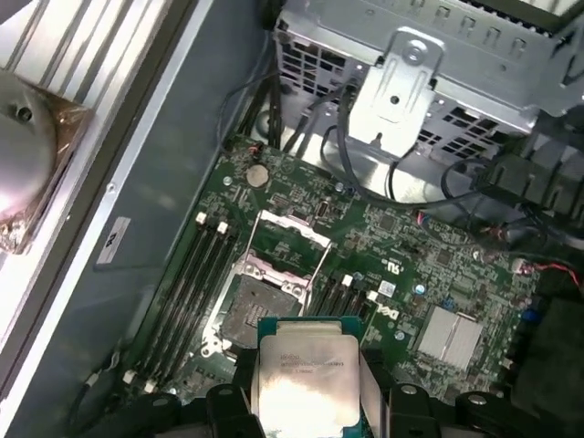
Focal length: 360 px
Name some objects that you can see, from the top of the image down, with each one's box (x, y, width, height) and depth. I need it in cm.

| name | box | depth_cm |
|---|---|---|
| gray rounded metal object | [0, 70, 57, 150] | 31.8 |
| green computer motherboard | [127, 139, 410, 263] | 30.7 |
| silver heatsink | [418, 307, 65, 63] | 30.5 |

